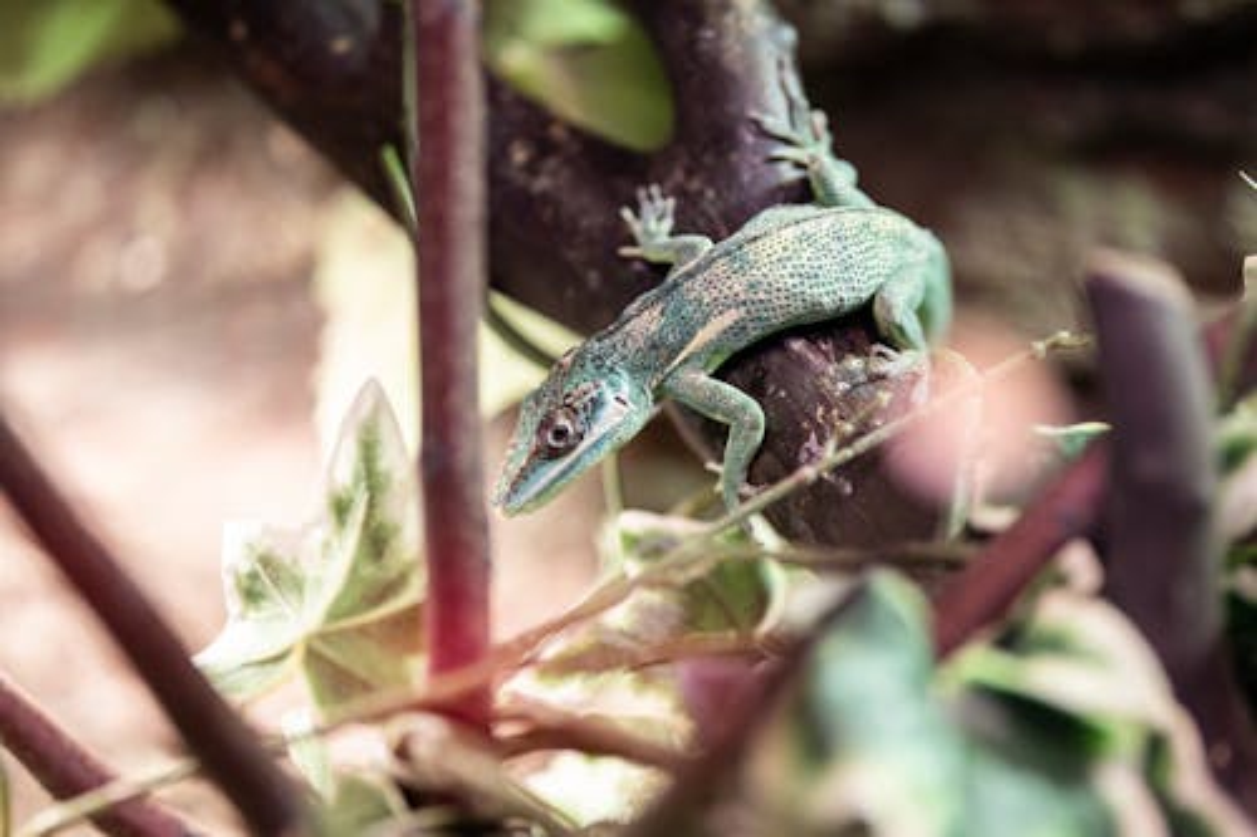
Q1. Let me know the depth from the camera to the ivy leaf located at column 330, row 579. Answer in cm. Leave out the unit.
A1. 45.4

